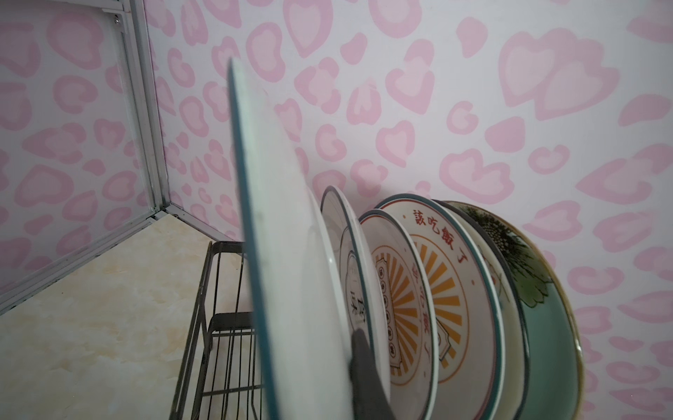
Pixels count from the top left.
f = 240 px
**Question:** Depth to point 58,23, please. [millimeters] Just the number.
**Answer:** 335

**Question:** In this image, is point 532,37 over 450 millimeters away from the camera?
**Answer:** No

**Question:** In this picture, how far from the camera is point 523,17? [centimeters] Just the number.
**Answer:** 25.4

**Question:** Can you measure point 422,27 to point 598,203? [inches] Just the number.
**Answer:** 12.1

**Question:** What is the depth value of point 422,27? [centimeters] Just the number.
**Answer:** 28.7

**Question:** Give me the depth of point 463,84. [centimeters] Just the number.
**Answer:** 29.9

